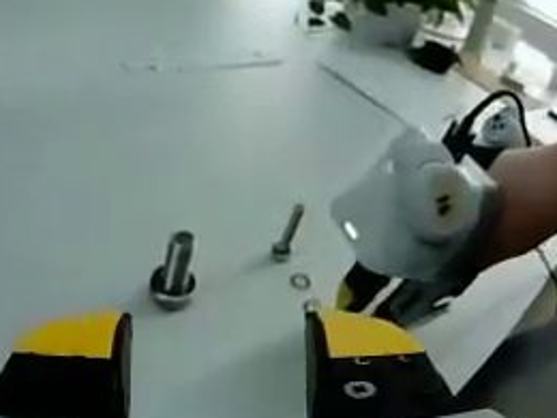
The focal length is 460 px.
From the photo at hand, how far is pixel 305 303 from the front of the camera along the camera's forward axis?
394mm

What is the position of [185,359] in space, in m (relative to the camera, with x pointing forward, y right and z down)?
(0.321, -0.065, 0.114)

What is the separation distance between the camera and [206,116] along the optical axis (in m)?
0.582

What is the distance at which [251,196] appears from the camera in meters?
0.484

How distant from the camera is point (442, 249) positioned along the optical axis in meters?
0.233

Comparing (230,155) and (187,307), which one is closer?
(187,307)

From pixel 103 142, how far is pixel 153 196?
10.1 centimetres

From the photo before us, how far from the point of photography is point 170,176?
470mm

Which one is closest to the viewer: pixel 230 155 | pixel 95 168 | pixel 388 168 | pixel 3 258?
pixel 388 168

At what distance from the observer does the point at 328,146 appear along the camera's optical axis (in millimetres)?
607

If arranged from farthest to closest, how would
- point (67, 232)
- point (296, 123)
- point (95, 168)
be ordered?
point (296, 123), point (95, 168), point (67, 232)

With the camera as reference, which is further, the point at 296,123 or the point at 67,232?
the point at 296,123

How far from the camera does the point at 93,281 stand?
1.130ft

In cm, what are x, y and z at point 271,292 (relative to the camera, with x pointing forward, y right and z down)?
(39.4, -0.5, 7.3)

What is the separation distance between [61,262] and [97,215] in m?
0.068

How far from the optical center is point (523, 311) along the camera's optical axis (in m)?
0.453

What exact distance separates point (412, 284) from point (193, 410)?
0.559 ft

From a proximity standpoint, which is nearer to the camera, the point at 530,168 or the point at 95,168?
the point at 530,168

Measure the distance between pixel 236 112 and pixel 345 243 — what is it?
0.835 feet

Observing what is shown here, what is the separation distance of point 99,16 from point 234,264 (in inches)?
24.28

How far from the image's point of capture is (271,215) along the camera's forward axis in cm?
46.9

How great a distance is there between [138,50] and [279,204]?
0.391 meters

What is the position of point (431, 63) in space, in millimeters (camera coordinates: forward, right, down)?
(1006, 376, -329)
